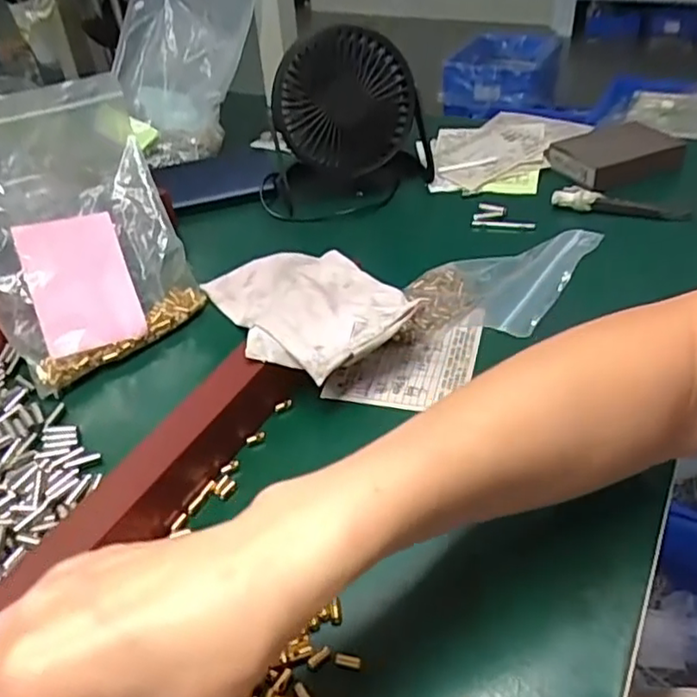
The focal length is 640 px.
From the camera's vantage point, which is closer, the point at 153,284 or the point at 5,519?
the point at 5,519

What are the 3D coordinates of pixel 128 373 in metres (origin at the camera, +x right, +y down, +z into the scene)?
(-0.156, 0.018, 0.457)

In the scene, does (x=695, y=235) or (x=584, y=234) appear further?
(x=695, y=235)

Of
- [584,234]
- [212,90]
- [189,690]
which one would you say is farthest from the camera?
[212,90]

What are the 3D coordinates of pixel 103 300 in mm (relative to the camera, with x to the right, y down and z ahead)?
(-170, -33, 447)

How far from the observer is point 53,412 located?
0.407 meters

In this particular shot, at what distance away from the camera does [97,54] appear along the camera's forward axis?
2.529 feet

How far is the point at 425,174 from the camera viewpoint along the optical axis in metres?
0.628

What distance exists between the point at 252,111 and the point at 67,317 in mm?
522

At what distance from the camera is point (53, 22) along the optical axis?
746 mm

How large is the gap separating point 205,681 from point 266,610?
0.025m

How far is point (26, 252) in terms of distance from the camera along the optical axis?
0.423 meters

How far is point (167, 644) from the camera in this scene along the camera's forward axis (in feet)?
0.608

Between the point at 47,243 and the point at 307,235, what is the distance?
0.228m

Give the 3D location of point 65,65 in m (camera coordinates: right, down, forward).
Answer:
(-0.342, -0.342, 0.780)

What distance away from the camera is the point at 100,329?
1.446 feet

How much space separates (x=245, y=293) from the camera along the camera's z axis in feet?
1.607

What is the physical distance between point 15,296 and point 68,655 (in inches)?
11.56

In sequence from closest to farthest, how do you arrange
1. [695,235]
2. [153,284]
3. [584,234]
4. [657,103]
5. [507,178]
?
[584,234], [153,284], [695,235], [507,178], [657,103]

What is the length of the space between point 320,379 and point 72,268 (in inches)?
7.79

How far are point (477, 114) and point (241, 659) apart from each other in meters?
2.150

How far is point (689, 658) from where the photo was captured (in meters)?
0.919

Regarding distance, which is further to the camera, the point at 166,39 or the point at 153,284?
the point at 166,39
